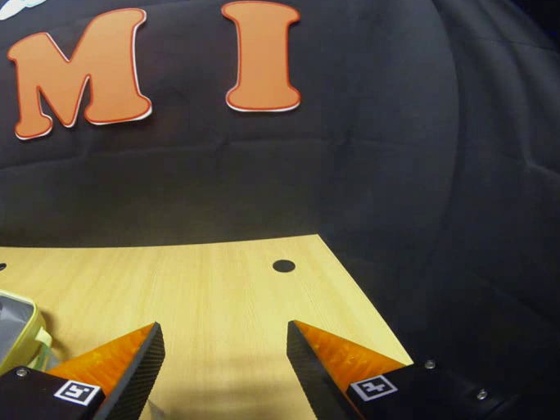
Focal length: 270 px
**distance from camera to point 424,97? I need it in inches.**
20.5 inches, roughly.

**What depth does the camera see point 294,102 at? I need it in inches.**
Depth: 20.5 inches.

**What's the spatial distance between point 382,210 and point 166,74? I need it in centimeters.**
66.4 centimeters

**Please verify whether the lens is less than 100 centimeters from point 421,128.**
yes

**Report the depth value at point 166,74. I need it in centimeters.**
I'd estimate 41.5 centimeters.

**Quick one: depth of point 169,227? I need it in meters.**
I'd estimate 0.605 meters.

